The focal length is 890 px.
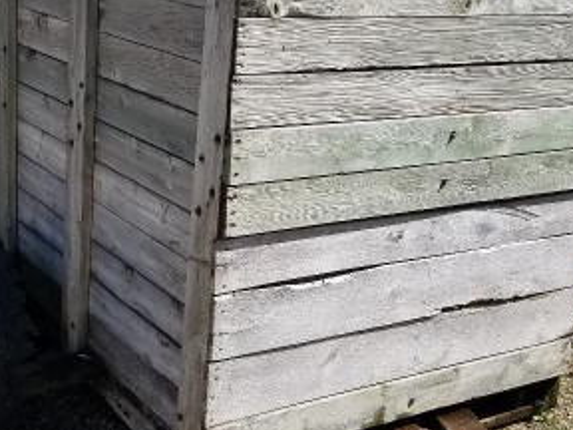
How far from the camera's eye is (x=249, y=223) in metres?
3.19

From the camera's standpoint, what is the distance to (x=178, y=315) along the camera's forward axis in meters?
3.47

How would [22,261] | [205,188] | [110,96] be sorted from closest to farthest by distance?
[205,188] < [110,96] < [22,261]

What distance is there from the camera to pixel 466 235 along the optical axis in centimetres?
391

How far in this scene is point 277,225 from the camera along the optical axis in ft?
10.8

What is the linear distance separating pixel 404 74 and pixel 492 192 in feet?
2.51

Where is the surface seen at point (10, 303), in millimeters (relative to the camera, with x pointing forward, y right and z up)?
(4100, -1281, -412)

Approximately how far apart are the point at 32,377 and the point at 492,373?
2165 millimetres

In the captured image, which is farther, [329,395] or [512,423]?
[512,423]

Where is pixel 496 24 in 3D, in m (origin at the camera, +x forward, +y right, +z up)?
(3.58, 0.83, 0.75)

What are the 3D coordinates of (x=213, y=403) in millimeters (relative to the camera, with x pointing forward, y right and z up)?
(3405, -278, -717)

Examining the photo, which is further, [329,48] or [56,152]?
[56,152]

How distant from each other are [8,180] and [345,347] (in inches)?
82.1

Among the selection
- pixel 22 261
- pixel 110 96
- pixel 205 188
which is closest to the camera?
pixel 205 188

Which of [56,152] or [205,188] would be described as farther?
[56,152]

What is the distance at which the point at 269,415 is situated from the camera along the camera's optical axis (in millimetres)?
3604

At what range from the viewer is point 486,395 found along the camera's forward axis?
4.37 meters

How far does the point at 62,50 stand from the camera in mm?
3951

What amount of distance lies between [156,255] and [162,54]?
0.80 meters

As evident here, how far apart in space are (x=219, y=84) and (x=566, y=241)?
6.81 feet

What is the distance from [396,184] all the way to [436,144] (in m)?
0.24

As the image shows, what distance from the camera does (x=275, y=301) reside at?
342 cm

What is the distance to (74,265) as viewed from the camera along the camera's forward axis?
4.09 metres
